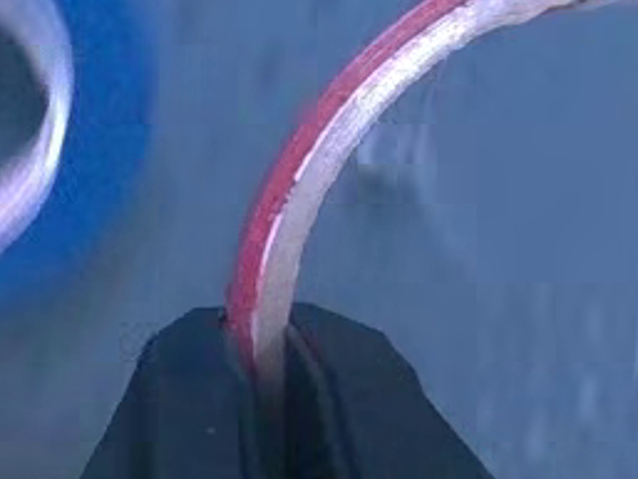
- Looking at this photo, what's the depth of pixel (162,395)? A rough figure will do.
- 74mm.
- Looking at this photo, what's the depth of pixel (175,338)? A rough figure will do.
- 82mm.
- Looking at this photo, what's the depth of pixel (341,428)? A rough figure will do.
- 76mm.
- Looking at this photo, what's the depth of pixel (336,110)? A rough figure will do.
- 89mm.
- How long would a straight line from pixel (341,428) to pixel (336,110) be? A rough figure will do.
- 29mm.
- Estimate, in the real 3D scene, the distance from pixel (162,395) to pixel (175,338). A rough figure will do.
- 9mm.
